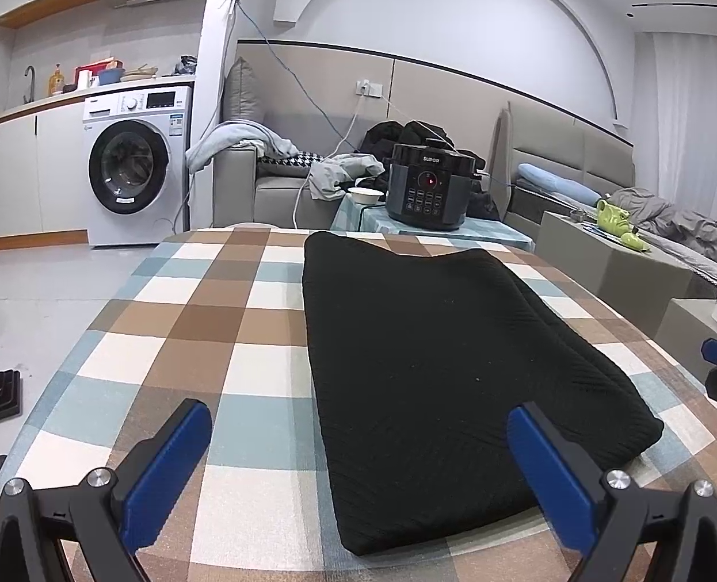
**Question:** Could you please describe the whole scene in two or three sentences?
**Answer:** A black, folded fabric item rests on a table covered in a brown, white and blue-grey checked pattern, with blue-padded gripper jaws visible at the lower edges. Behind it are a white front-loading washing machine, a grey sofa with clothing on it, and a dark cooking appliance on a cloth-covered table. A bed with a grey headboard and rumpled bedding stands on the right.

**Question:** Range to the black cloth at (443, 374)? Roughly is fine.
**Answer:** Its depth is about 28 centimeters.

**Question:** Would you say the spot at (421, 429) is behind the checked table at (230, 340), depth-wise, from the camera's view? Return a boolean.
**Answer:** False

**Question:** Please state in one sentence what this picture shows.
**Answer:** The picture shows a folded black cloth item lying on a checked surface between two blue-padded gripper fingers, with a furnished living space behind it.

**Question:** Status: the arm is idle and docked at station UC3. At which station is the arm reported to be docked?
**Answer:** Station UC3

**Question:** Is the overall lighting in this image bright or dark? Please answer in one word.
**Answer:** Bright

